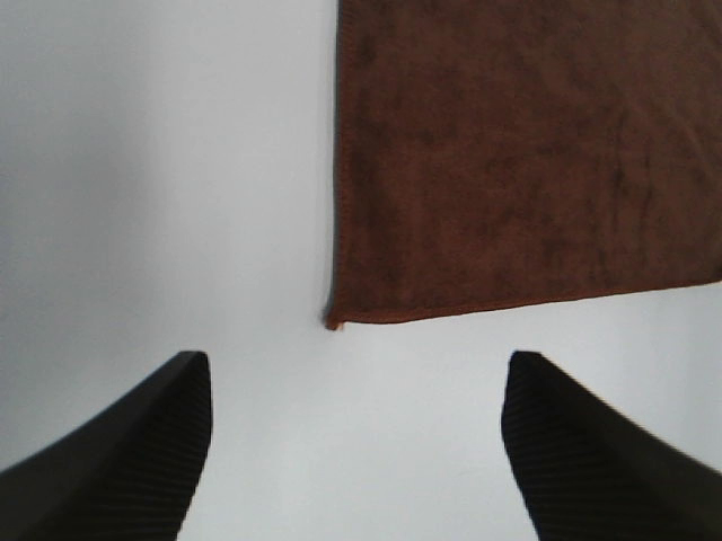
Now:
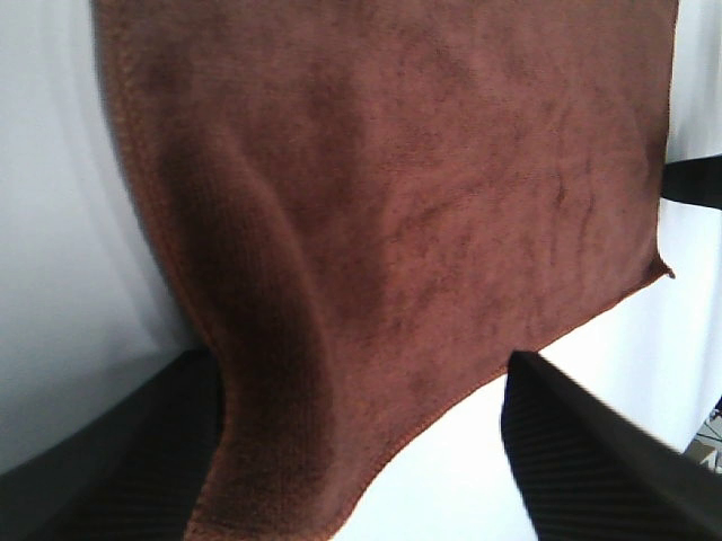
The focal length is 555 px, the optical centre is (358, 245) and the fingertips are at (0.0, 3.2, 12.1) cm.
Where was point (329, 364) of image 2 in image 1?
[437, 235]
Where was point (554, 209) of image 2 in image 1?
[615, 186]
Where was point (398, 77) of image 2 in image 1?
[490, 70]
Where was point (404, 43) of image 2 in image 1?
[493, 51]
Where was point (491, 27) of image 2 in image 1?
[557, 50]
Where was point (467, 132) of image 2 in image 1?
[539, 113]
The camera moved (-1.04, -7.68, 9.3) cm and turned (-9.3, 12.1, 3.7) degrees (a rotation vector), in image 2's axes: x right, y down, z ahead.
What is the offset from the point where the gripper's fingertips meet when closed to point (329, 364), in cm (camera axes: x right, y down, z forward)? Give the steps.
Match in image 1: (437, 235)
Lens distortion: small
With the camera's turn undone = (437, 235) rotated by (9.3, -12.1, -3.7) degrees = (316, 143)
Parallax in y = 143 - 364 = -221 px
Pixels from centre = 143 - 245 = -102 px
Depth = (focal length · move down - pixels from centre · move ahead) / parallax = (555 · (-7.68) - (-102) · 9.3) / (-221) = (-4262.4 - (-948.6)) / (-221) = -3313.8 / (-221) = 15.0 cm
Right of the camera = (x - centre x) · depth / focal length = (329 - 358) · 15.0 / 555 = -0.8 cm
Down from the camera = (y - centre y) · depth / focal length = (364 - 245) · 15.0 / 555 = 3.2 cm
From the fingertips = (right, down, depth) - fingertips = (-0.8, 3.2, 15.0) - (0.0, 3.2, 12.1) = (-0.8, 0.0, 2.9) cm
Between the fingers? no
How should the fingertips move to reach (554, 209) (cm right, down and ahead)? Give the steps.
Match in image 1: (615, 186)
Lens distortion: small
With the camera's turn undone = (615, 186) rotated by (9.3, -12.1, -3.7) degrees = (482, 87)
Parallax in y = 87 - 209 = -122 px
Pixels from centre = 87 - 245 = -158 px
Depth = (focal length · move down - pixels from centre · move ahead) / parallax = (555 · (-7.68) - (-158) · 9.3) / (-122) = (-4262.4 - (-1469.4)) / (-122) = -2793 / (-122) = 22.9 cm
Right of the camera = (x - centre x) · depth / focal length = (554 - 358) · 22.9 / 555 = 8.1 cm
Down from the camera = (y - centre y) · depth / focal length = (209 - 245) · 22.9 / 555 = -1.5 cm
From the fingertips = (right, down, depth) - fingertips = (8.1, -1.5, 22.9) - (0.0, 3.2, 12.1) = (8.1, -4.7, 10.8) cm
Between the fingers? no
